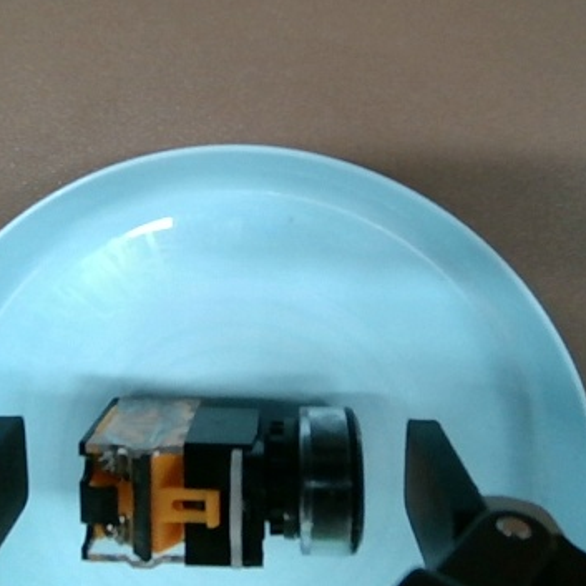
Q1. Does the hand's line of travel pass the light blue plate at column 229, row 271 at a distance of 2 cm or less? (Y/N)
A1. N

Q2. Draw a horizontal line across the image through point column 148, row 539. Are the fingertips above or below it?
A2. above

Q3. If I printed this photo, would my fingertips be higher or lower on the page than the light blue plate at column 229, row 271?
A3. lower

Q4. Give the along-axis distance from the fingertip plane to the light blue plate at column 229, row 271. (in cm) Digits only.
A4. 1.4

